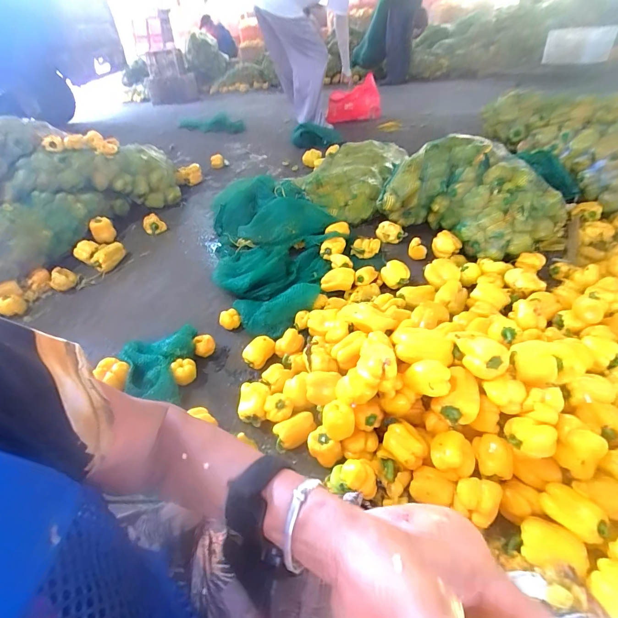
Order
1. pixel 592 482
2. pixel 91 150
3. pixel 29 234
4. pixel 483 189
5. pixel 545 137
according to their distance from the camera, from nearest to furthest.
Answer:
1. pixel 592 482
2. pixel 483 189
3. pixel 29 234
4. pixel 91 150
5. pixel 545 137

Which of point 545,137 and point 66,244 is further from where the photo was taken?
point 545,137

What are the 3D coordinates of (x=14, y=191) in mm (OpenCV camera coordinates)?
(-1257, -503, 1550)

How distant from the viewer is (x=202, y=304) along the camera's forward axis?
1.26m

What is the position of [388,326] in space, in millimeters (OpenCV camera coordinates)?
(191, 42, 873)

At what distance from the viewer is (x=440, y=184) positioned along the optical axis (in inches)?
53.69

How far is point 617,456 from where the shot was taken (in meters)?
0.65

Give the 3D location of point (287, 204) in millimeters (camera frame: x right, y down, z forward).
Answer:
(-91, -435, 1512)

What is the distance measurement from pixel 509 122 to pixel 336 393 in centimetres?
214.0

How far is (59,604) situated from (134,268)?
157.4 centimetres

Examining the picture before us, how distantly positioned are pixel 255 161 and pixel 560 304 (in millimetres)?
1911

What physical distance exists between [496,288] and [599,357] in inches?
14.42

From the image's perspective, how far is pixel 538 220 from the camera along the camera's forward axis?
125.4cm

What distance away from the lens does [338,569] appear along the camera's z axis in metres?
0.21

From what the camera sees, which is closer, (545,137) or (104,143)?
(104,143)

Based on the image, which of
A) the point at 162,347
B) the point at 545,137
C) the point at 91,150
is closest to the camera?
the point at 162,347

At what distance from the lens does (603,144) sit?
4.967ft

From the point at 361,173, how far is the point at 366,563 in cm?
175.2

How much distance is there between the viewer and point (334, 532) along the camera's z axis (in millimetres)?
214

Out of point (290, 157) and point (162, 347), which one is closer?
point (162, 347)

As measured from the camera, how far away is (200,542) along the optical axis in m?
0.37

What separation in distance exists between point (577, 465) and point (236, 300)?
37.53 inches

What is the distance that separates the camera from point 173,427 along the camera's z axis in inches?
12.40
